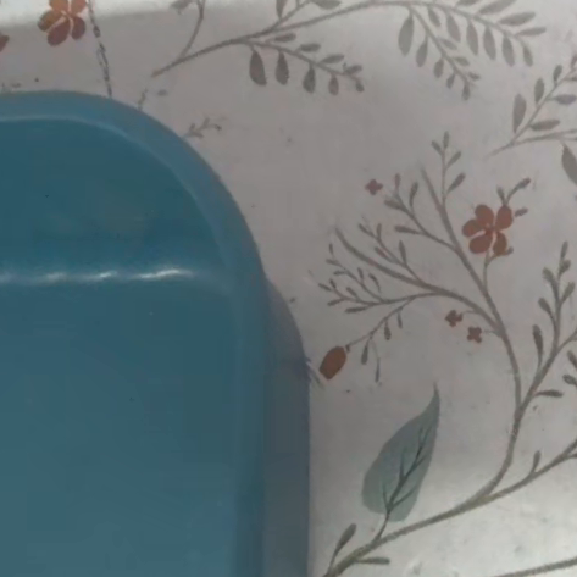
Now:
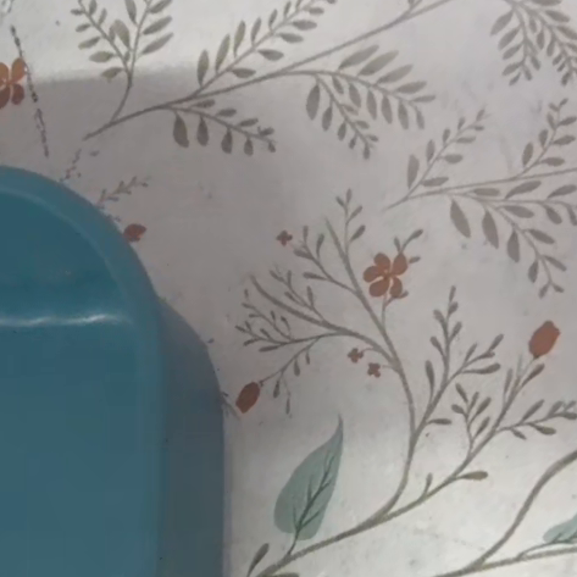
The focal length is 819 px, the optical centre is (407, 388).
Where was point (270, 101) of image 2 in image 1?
[357, 35]
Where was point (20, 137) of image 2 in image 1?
[80, 75]
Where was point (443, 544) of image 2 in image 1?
[553, 530]
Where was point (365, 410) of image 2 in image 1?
[464, 379]
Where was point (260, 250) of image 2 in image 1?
[347, 201]
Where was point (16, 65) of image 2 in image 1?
out of view
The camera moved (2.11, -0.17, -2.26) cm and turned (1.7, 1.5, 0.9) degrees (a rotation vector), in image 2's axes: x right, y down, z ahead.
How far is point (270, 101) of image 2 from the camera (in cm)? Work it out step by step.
Same point in image 1: (357, 35)
Lens distortion: small, but non-square pixels can throw off triangulation
Depth by eye ≈ 25.0 cm
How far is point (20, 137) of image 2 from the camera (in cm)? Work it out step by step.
Same point in image 1: (80, 75)
Lens distortion: small, but non-square pixels can throw off triangulation
Depth by eye ≈ 26.4 cm
